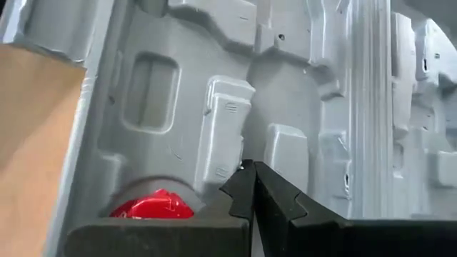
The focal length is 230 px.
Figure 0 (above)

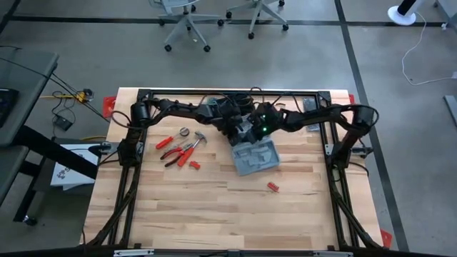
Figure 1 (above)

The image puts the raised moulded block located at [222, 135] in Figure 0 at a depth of 97 millimetres.
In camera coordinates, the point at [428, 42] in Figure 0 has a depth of 150 millimetres.
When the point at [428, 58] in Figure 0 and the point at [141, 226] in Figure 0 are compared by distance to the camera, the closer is the point at [141, 226] in Figure 0.
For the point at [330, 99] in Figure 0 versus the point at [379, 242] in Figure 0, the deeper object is the point at [330, 99] in Figure 0.
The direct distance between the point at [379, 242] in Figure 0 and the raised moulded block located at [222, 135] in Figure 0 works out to 68 millimetres.
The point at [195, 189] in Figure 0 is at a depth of 96 millimetres.
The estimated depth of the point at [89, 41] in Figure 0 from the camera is 85 millimetres.
